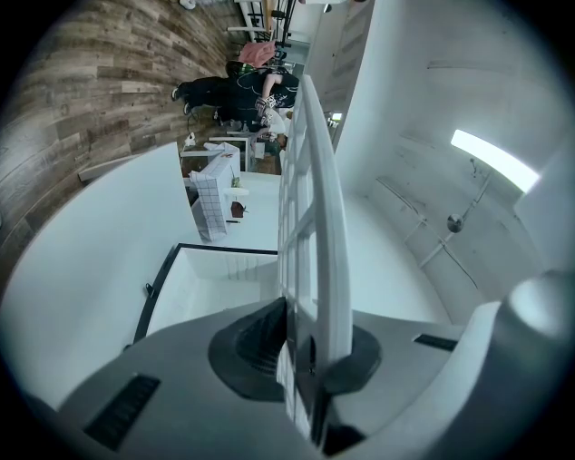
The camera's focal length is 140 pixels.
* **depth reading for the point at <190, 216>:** 0.61 m
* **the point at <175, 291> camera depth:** 0.38 m
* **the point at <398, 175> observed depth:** 1.88 m
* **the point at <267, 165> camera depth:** 2.90 m
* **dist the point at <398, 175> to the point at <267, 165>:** 2.61 m
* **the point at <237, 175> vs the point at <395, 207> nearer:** The point at <237, 175>
